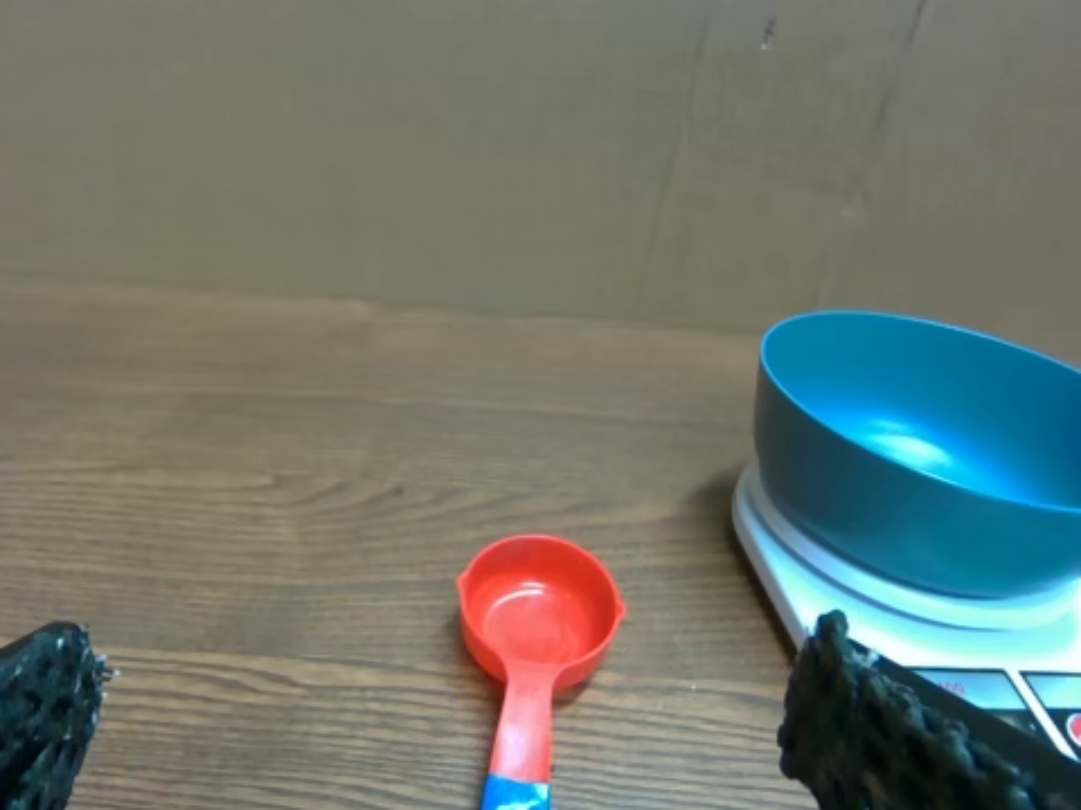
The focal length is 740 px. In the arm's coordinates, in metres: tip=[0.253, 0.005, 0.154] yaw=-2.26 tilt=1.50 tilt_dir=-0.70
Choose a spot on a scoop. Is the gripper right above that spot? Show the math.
Scoop: at (546, 608)
Where the gripper would land: below the image
Gap right in the image ≈ 0.053 m
Gap up in the image ≈ 0.162 m
Image right, in the arm's axes = (cos(yaw), sin(yaw)) = (cos(-2.26), sin(-2.26)) = (-0.636, -0.772)
Image up, in the arm's axes = (-sin(yaw), cos(yaw)) = (0.772, -0.636)
Move = gap right · image right + gap up · image up = 0.053 · (-0.636, -0.772) + 0.162 · (0.772, -0.636) = (0.091, -0.144) m
Goal = tip + move = (0.253, 0.005) + (0.091, -0.144) = (0.344, -0.139) m
Distance to move = √(0.091² + (-0.144)²) = 0.170 m
Lined up (within 0.02 m)? 0.170 ≥ 0.02, so no
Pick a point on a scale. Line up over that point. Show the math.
Scale: at (1041, 655)
Where the gripper would land: below the image
Gap right in the image ≈ 0.254 m
Gap up in the image ≈ 0.141 m
Image right, in the arm's axes = (cos(yaw), sin(yaw)) = (cos(-2.26), sin(-2.26)) = (-0.636, -0.772)
Image up, in the arm's axes = (-sin(yaw), cos(yaw)) = (0.772, -0.636)
Move = gap right · image right + gap up · image up = 0.254 · (-0.636, -0.772) + 0.141 · (0.772, -0.636) = (-0.053, -0.286) m
Goal = tip + move = (0.253, 0.005) + (-0.053, -0.286) = (0.200, -0.281) m
Distance to move = √((-0.053)² + (-0.286)²) = 0.291 m
Lined up already (within 0.02 m)? 0.291 ≥ 0.02, so no
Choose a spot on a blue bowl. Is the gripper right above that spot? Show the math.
Blue bowl: at (971, 464)
Where the gripper would land: below the image
Gap right in the image ≈ 0.278 m
Gap up in the image ≈ 0.243 m
Image right, in the arm's axes = (cos(yaw), sin(yaw)) = (cos(-2.26), sin(-2.26)) = (-0.636, -0.772)
Image up, in the arm's axes = (-sin(yaw), cos(yaw)) = (0.772, -0.636)
Move = gap right · image right + gap up · image up = 0.278 · (-0.636, -0.772) + 0.243 · (0.772, -0.636) = (0.011, -0.369) m
Goal = tip + move = (0.253, 0.005) + (0.011, -0.369) = (0.264, -0.364) m
Distance to move = √(0.011² + (-0.369)²) = 0.369 m
Lined up (within 0.02 m)? 0.369 ≥ 0.02, so no
